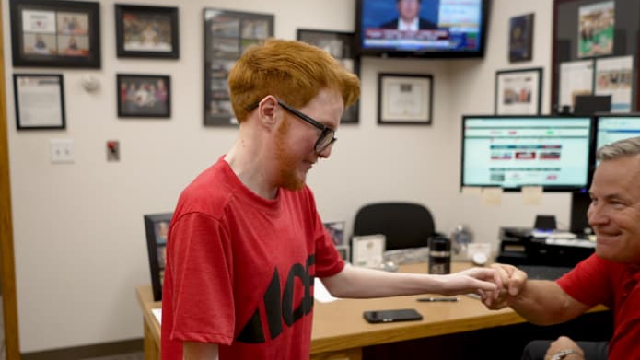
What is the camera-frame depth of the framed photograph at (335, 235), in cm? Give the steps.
Opposite edges: (336, 221), (336, 247)
Real span across the view ≈ 13.4 cm
Apparent span = 247 − 221 = 26 px
Focal length ≈ 600 px
Depth = focal length × real span / apparent span = 600 × 13.4 / 26 = 309.2 cm
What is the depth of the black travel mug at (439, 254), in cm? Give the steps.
Opposite edges: (440, 234), (439, 274)
Real span across the view ≈ 15.8 cm
Apparent span = √((440 − 439)² + (274 − 234)²) = 40 px
Depth = focal length × real span / apparent span = 600 × 15.8 / 40 = 237.0 cm
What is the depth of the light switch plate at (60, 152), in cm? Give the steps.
Opposite edges: (61, 138), (61, 163)
Real span across the view ≈ 14.0 cm
Apparent span = 163 − 138 = 25 px
Depth = focal length × real span / apparent span = 600 × 14.0 / 25 = 336.0 cm
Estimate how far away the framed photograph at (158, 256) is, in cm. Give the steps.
Opposite edges: (151, 214), (160, 300)
Real span across the view ≈ 32.0 cm
Apparent span = √((160 − 151)² + (300 − 214)²) = 86 px
Depth = focal length × real span / apparent span = 600 × 32.0 / 86 = 223.3 cm
